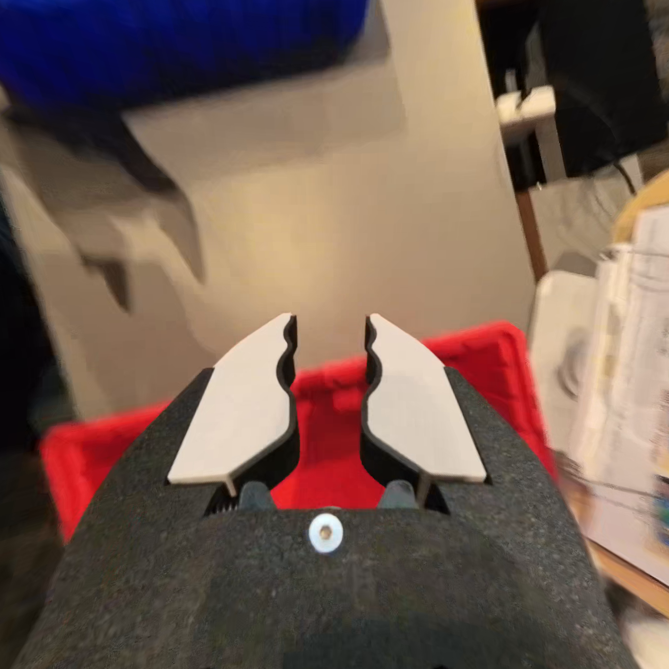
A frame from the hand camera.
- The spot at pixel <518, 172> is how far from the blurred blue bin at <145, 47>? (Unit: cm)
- 47.1 cm.
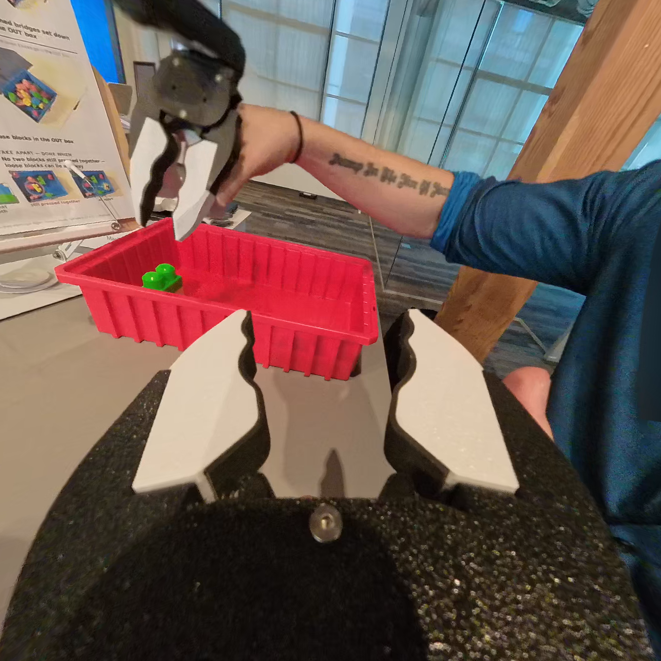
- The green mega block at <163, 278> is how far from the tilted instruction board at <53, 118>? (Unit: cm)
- 23.9 cm.
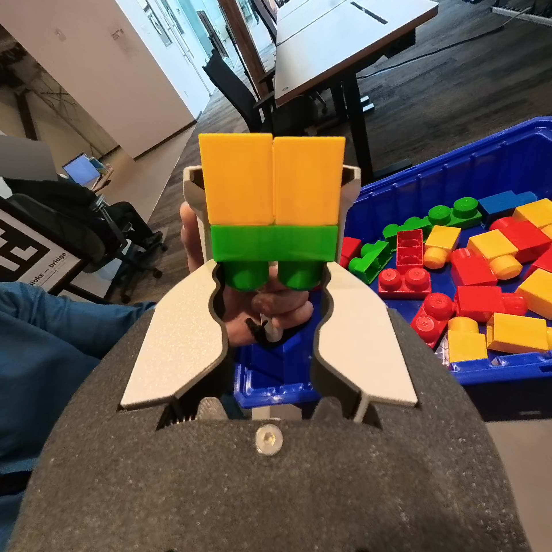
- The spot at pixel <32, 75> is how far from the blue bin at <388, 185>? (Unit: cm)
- 760.1 cm.
